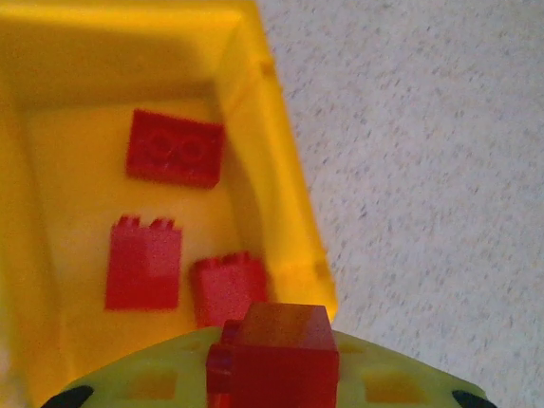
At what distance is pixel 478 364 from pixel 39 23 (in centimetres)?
32.8

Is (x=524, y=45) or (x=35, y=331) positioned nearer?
(x=35, y=331)

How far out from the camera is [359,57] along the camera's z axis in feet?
0.93

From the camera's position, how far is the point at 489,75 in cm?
33.4

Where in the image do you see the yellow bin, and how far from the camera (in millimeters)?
(275,166), 157 millimeters

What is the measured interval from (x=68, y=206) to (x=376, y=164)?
20.0 cm

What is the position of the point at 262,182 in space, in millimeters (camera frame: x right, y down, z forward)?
(-5, -10, 174)

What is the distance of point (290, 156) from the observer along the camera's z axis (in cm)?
15.6

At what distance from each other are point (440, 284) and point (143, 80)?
23.9cm

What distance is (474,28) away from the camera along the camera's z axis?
0.34 meters

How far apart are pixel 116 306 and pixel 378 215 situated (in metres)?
0.18

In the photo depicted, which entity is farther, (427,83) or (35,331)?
(427,83)

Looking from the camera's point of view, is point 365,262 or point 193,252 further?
point 365,262

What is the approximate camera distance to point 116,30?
0.482 ft

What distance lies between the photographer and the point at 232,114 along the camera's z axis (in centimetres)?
19.2

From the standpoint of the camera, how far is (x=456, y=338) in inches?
10.46

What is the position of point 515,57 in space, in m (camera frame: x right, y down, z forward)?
(0.229, -0.138, 0.353)

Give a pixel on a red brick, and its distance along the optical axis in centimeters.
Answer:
(273,365), 6.1 centimeters

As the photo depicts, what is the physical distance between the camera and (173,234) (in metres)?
0.17
